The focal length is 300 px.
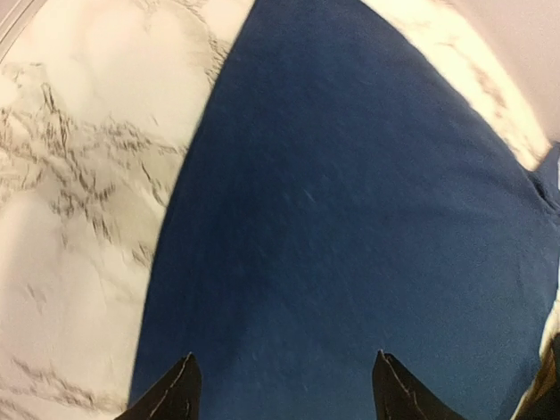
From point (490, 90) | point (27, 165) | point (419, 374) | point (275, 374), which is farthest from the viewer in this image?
point (490, 90)

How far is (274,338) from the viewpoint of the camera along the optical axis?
175 millimetres

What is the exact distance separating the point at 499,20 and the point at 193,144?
0.403 meters

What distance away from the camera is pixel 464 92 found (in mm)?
254

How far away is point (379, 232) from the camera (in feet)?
0.675

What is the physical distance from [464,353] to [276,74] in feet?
1.054

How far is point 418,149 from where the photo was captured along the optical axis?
22.2 cm

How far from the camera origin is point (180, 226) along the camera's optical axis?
0.511ft

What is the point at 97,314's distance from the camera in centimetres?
13.8

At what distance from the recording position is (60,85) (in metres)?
0.128

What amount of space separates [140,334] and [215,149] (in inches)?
4.43

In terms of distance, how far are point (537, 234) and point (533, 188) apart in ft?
0.230

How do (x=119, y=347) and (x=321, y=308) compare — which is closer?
(x=119, y=347)

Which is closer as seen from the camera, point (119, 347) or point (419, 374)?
point (119, 347)

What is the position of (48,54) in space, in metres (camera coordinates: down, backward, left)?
(-0.091, -0.124, 0.135)

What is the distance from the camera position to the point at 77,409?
0.127m

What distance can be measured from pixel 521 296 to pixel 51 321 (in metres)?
0.500

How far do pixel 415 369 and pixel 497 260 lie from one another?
0.160 m

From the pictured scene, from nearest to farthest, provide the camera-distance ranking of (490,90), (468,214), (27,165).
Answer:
1. (27,165)
2. (468,214)
3. (490,90)

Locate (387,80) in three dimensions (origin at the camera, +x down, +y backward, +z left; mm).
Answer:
(-102, -211, -84)

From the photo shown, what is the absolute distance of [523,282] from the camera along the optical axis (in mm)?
313

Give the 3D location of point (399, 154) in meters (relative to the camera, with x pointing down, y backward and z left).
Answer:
(-0.042, -0.213, -0.090)
